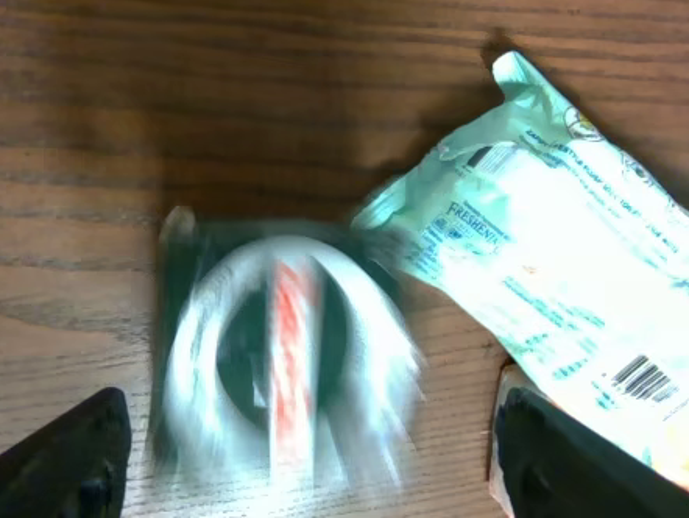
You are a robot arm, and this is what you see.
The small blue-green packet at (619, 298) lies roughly 10.5 centimeters from the fingertips.
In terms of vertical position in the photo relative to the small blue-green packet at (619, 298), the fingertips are further down.
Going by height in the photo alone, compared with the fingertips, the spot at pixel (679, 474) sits lower.
